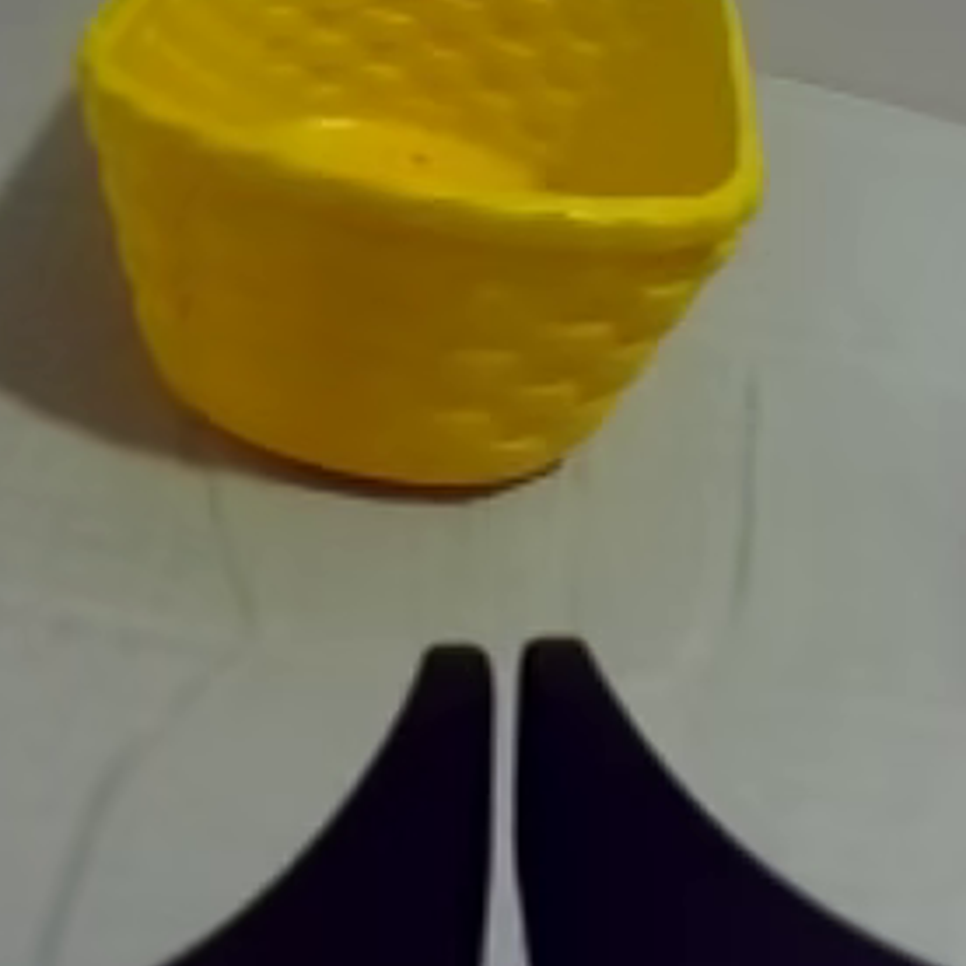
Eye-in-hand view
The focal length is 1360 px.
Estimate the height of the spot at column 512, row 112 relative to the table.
2.8cm
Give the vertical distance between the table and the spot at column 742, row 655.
0.0cm
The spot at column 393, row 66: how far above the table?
3.4cm
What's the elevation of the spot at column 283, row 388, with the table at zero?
3.7cm
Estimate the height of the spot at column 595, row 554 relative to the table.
0.0cm
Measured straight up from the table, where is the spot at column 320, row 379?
4.6cm
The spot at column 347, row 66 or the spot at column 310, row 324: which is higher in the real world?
the spot at column 310, row 324
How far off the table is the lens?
28.3cm
